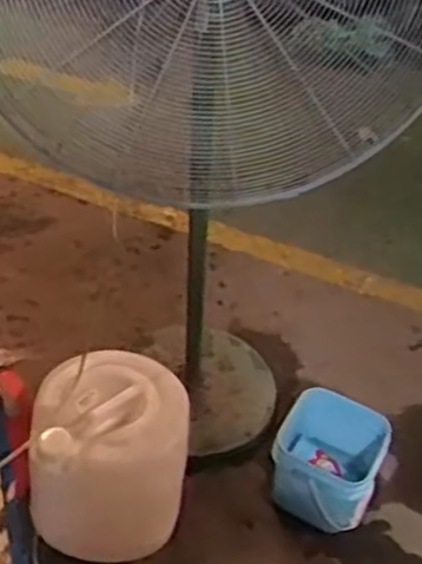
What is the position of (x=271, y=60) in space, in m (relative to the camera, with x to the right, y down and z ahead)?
(0.082, -0.298, 1.047)

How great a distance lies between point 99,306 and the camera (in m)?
2.153

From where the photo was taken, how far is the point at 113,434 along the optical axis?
1.506 meters

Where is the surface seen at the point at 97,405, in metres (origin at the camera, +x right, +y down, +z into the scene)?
(-0.219, 0.236, 1.531)

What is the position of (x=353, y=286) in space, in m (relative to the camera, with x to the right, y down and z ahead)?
(0.430, 0.012, 2.390)

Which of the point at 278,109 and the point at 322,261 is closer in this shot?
the point at 278,109

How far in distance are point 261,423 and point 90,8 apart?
3.614 ft

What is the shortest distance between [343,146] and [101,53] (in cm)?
36.2

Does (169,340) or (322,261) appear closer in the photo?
(169,340)

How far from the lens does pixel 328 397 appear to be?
181.0 cm

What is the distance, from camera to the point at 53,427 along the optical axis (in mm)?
1453

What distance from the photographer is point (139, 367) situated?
5.186 feet

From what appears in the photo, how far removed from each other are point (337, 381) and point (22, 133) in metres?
1.675

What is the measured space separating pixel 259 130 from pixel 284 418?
35.65 inches

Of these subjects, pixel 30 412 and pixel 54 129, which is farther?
pixel 30 412

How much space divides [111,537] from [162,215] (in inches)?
47.37

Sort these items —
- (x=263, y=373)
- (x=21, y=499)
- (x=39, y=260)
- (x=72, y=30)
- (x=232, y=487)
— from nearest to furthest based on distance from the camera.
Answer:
(x=72, y=30) < (x=21, y=499) < (x=232, y=487) < (x=263, y=373) < (x=39, y=260)

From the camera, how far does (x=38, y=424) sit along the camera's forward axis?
1.511m

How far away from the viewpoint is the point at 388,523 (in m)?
1.804

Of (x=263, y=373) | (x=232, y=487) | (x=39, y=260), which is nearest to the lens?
(x=232, y=487)

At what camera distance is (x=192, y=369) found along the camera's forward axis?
1.879 metres

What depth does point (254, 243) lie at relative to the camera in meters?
2.510

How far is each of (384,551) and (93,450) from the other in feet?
2.306
